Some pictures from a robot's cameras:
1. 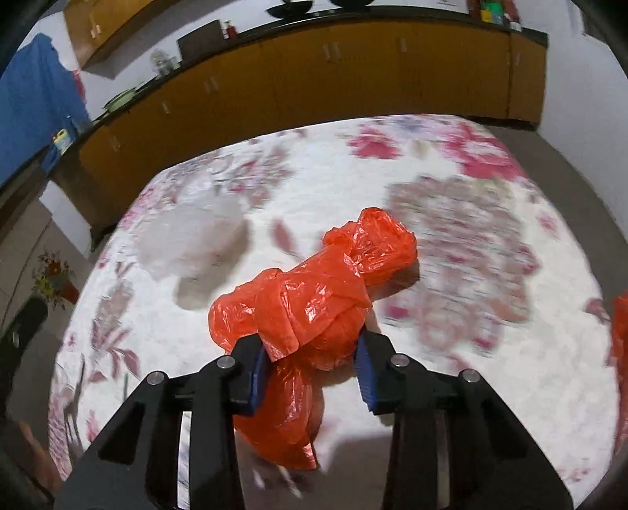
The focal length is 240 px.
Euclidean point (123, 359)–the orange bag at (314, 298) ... 18.1 cm.
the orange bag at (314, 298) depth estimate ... 9.1 cm.
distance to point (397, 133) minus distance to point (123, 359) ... 9.9 cm.
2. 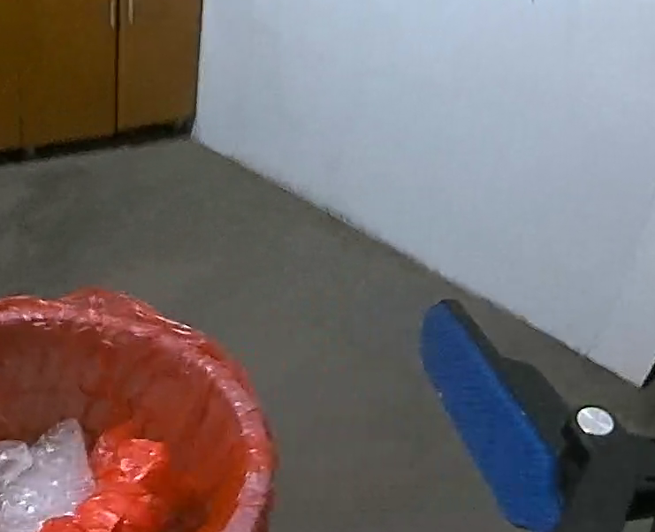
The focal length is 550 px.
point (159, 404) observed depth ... 42.9 cm.
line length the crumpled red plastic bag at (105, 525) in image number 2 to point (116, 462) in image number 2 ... 6.9 cm.
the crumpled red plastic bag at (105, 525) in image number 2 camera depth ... 29.5 cm.
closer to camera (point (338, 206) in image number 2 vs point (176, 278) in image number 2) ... Point (176, 278) in image number 2.
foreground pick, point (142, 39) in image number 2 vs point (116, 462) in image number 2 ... Point (116, 462) in image number 2.
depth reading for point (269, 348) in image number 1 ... 8.6 cm.
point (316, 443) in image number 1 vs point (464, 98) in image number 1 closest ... Point (316, 443) in image number 1.
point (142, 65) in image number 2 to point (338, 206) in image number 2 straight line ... 93.3 cm.
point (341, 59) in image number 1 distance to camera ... 102.8 cm.
